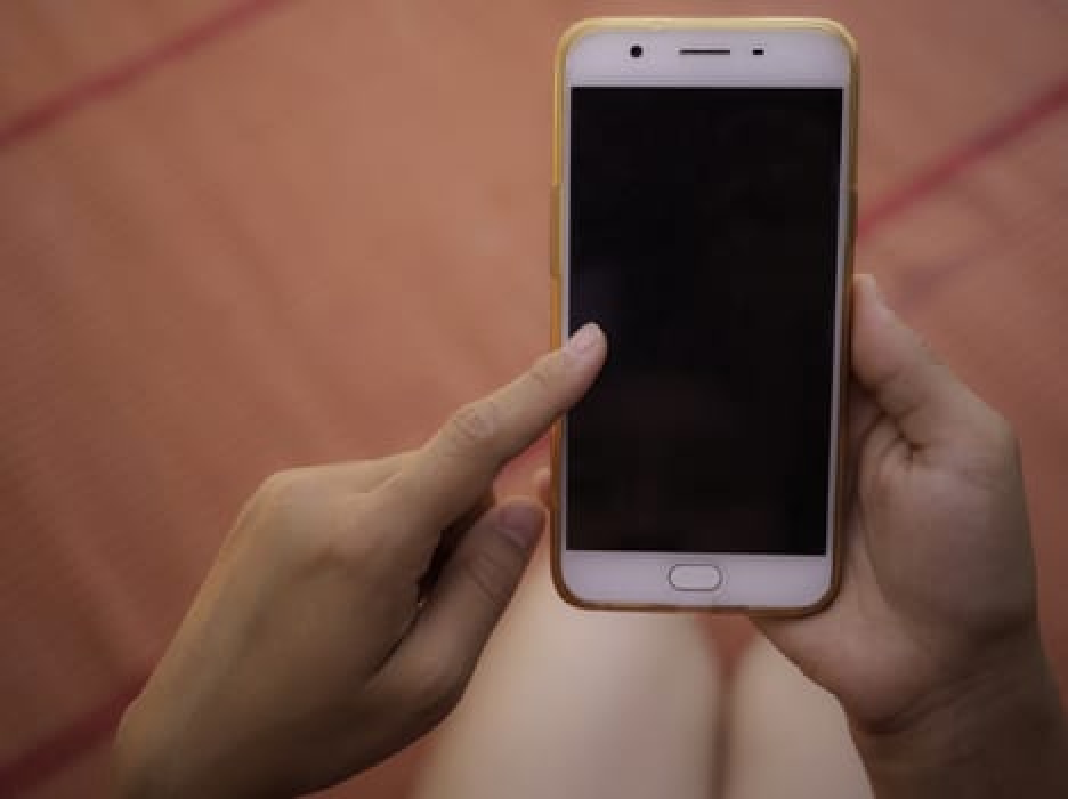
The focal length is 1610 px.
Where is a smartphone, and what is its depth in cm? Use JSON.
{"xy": [704, 311], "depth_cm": 42.6}
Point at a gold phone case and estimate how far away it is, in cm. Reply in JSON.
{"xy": [555, 286], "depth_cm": 42.4}
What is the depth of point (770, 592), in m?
0.43
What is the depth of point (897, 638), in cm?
41.3
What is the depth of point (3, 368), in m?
0.55
